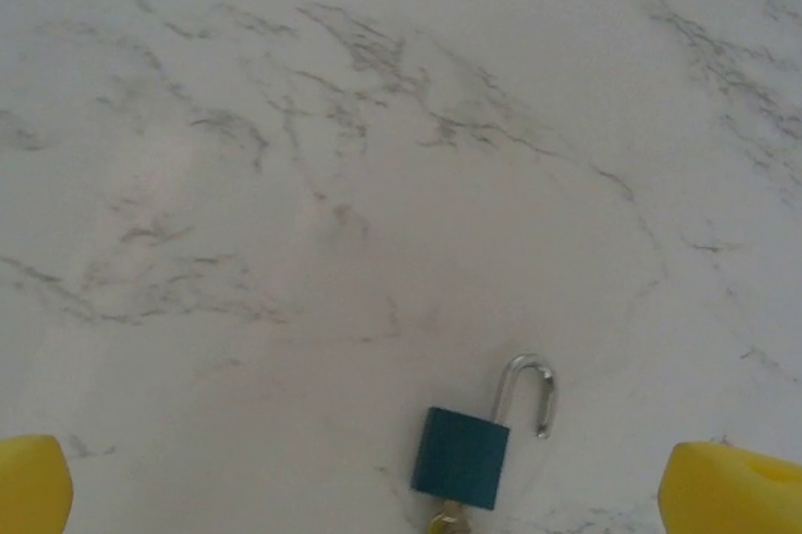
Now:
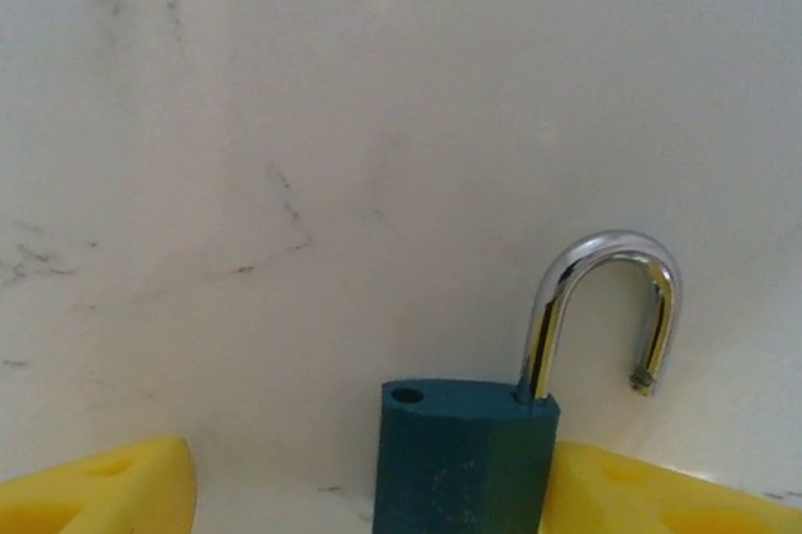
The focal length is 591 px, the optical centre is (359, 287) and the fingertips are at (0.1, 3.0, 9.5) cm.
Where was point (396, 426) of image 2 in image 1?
[434, 419]
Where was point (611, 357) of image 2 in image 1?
[527, 419]
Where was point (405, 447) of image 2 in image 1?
[437, 430]
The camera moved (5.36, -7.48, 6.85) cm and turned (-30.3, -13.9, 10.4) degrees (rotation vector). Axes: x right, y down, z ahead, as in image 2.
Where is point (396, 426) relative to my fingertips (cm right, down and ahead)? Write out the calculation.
In image 1: (434, 419)
Lens distortion: small
With the camera's turn undone = (434, 419) rotated by (30.3, 13.9, -10.4) degrees = (590, 64)
Parallax in y = 64 − 426 = -362 px
Pixels from centre = 64 − 287 = -223 px
Depth = (focal length × move down − pixels from centre × move ahead) ÷ parallax = (591 × (-7.48) − (-223) × 6.85) ÷ (-362) = (-4420.68 − (-1527.55)) ÷ (-362) = -2893.13 ÷ (-362) = 8.0 cm
Right of the camera = (x − centre x) × depth ÷ focal length = (396 − 359) × 8.0 ÷ 591 = 0.5 cm
Down from the camera = (y − centre y) × depth ÷ focal length = (426 − 287) × 8.0 ÷ 591 = 1.9 cm
Offset = (right, down, depth) − fingertips = (0.5, 1.9, 8.0) − (0.1, 3.0, 9.5) = (0.4, -1.1, -1.5) cm
Is that point where the fingertips would close? maybe
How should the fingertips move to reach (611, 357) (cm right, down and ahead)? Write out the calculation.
In image 1: (527, 419)
Lens distortion: small
With the camera's turn undone = (527, 419) rotated by (30.3, 13.9, -10.4) degrees = (704, 41)
Parallax in y = 41 − 357 = -316 px
Pixels from centre = 41 − 287 = -246 px
Depth = (focal length × move down − pixels from centre × move ahead) ÷ parallax = (591 × (-7.48) − (-246) × 6.85) ÷ (-316) = (-4420.68 − (-1685.1)) ÷ (-316) = -2735.58 ÷ (-316) = 8.7 cm
Right of the camera = (x − centre x) × depth ÷ focal length = (611 − 359) × 8.7 ÷ 591 = 3.7 cm
Down from the camera = (y − centre y) × depth ÷ focal length = (357 − 287) × 8.7 ÷ 591 = 1.0 cm
Offset = (right, down, depth) − fingertips = (3.7, 1.0, 8.7) − (0.1, 3.0, 9.5) = (3.6, -2.0, -0.8) cm
Is that point where the fingertips would close? no
